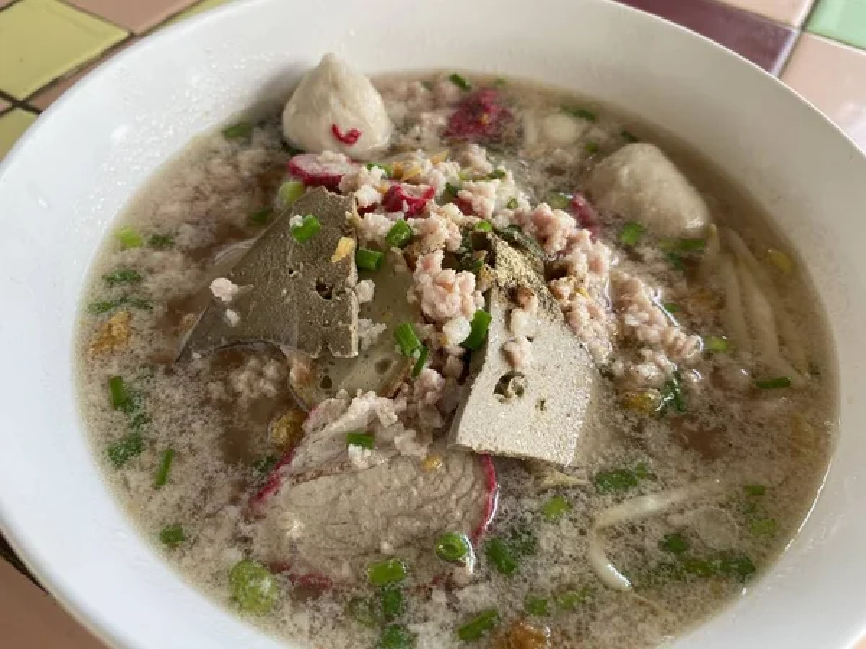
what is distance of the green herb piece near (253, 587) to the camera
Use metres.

0.244 m

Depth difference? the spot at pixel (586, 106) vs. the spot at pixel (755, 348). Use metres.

0.054 m

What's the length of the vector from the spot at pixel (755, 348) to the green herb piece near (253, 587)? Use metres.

0.128 m

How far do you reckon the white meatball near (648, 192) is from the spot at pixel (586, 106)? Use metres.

0.043 m

